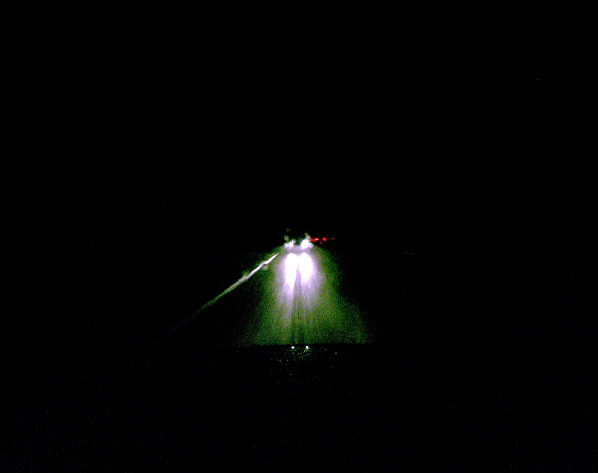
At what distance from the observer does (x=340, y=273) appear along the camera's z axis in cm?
922

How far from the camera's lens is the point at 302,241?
23.6 m

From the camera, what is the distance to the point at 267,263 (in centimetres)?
1345

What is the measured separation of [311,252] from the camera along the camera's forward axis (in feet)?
69.2

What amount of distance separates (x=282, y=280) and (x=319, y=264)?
4.66 metres

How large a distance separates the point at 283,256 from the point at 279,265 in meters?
5.93

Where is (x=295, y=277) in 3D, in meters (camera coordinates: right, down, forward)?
(-0.18, 1.59, 8.77)

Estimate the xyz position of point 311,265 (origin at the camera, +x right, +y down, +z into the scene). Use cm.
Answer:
(64, 151, 1213)

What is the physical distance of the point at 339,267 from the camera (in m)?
10.8

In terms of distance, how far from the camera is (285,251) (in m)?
24.5

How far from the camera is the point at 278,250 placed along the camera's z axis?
72.9 ft

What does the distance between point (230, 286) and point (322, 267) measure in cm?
536

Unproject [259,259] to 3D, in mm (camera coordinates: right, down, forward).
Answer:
(-2816, 1409, 14682)

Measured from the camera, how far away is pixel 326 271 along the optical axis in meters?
9.74

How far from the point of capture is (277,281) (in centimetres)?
808
